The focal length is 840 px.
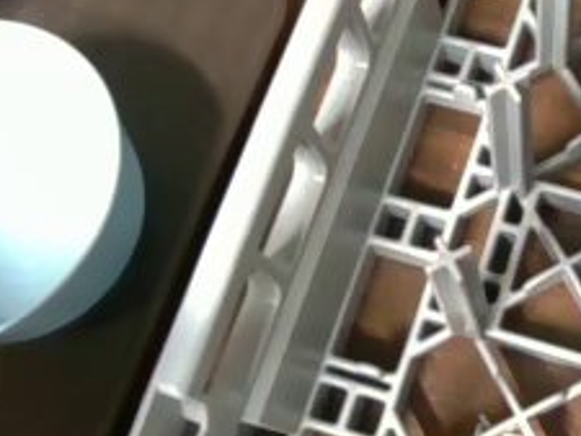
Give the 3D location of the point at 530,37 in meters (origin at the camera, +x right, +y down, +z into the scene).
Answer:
(0.091, -0.069, 0.311)

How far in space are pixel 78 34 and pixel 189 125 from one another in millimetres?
68

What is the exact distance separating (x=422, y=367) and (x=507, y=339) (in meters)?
0.03

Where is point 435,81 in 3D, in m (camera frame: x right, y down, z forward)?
(0.054, -0.051, 0.310)

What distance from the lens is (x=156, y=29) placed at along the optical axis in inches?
14.53

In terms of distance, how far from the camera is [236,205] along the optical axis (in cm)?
22.3

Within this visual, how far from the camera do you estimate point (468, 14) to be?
1.066 ft

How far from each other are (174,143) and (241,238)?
13.6cm

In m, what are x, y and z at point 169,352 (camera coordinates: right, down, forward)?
(-0.028, 0.033, 0.215)

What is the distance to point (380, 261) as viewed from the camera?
0.30 m

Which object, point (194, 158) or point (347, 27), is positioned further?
point (194, 158)

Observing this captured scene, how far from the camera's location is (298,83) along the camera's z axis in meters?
0.23

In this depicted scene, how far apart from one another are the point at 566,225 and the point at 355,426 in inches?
3.99

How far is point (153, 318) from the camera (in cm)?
32.4

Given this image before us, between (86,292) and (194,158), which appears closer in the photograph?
(86,292)

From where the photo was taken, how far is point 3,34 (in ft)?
1.08

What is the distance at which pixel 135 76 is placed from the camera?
0.36m

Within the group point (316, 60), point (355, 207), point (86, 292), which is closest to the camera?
point (316, 60)

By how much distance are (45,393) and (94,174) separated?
3.37 inches

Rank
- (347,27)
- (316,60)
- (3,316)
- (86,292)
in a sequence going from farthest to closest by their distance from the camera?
(3,316), (86,292), (347,27), (316,60)

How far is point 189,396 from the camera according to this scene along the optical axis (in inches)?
8.42

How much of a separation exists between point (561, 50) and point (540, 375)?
0.12 m
